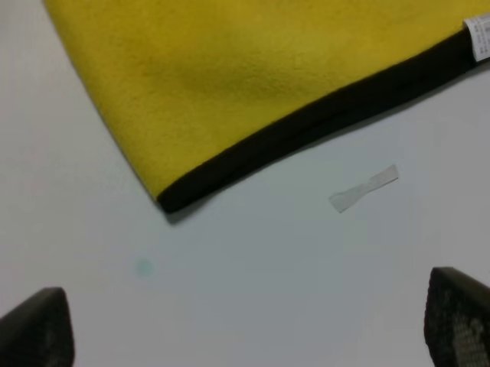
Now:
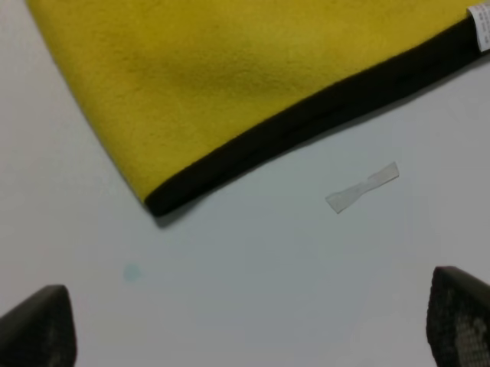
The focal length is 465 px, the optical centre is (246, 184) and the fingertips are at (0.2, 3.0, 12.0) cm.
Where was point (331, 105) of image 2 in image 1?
[335, 109]
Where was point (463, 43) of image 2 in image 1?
[460, 54]
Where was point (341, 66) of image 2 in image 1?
[345, 73]
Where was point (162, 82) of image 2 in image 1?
[175, 85]
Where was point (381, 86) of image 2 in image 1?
[382, 93]
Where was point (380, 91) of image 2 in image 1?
[382, 97]
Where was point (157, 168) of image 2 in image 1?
[170, 167]
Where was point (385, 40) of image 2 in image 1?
[386, 49]
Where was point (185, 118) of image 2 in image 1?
[196, 120]
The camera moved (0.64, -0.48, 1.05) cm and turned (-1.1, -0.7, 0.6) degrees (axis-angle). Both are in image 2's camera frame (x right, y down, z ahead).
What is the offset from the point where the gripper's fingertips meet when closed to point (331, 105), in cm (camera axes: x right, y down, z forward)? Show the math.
In image 1: (335, 109)
Lens distortion: small
With the camera's turn undone = (335, 109) rotated by (1.1, 0.7, -0.6) degrees = (340, 99)
Disparity in x = 340 - 331 = 9 px, too small to triangulate
Depth ~ 21.0 cm
Right of the camera = (x - centre x) * depth / focal length = (331 - 246) * 21.0 / 465 = 3.8 cm
Down from the camera = (y - centre y) * depth / focal length = (105 - 184) * 21.0 / 465 = -3.6 cm
Offset = (right, down, depth) - fingertips = (3.8, -3.6, 21.0) - (0.2, 3.0, 12.0) = (3.6, -6.6, 9.0) cm
Between the fingers? no
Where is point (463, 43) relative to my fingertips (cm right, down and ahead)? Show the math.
In image 1: (460, 54)
Lens distortion: small
With the camera's turn undone = (460, 54) rotated by (1.1, 0.7, -0.6) degrees = (467, 41)
Disparity in x = 467 - 463 = 4 px, too small to triangulate
Depth ~ 21.7 cm
Right of the camera = (x - centre x) * depth / focal length = (463 - 246) * 21.7 / 465 = 10.1 cm
Down from the camera = (y - centre y) * depth / focal length = (43 - 184) * 21.7 / 465 = -6.6 cm
Offset = (right, down, depth) - fingertips = (10.1, -6.6, 21.7) - (0.2, 3.0, 12.0) = (9.9, -9.6, 9.7) cm
Between the fingers? no
